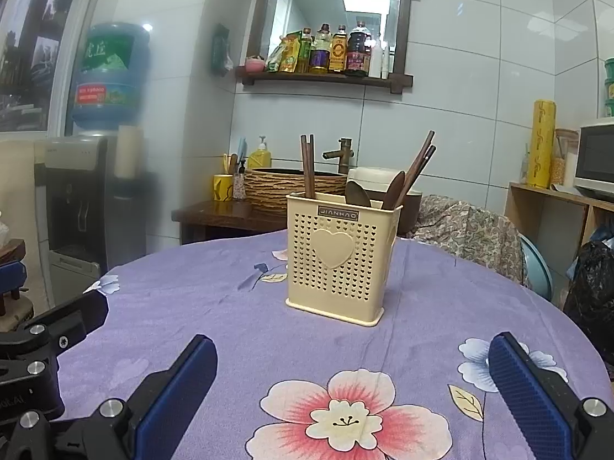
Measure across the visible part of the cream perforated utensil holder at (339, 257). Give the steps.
Actual size ~ 13.5 cm
Opposite edges: (288, 249), (389, 267)
Apparent size = sqrt((389 - 288)**2 + (267 - 249)**2) = 103 px
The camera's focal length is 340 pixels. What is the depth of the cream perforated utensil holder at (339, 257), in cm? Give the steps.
Distance from the camera = focal length * actual size / apparent size = 340 * 13.5 / 103 = 44.6 cm
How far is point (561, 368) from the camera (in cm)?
34.0
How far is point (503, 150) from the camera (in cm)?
138.1
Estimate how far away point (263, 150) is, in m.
1.393
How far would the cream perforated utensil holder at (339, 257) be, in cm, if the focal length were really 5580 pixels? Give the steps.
Distance from the camera = focal length * actual size / apparent size = 5580 * 13.5 / 103 = 731.4 cm
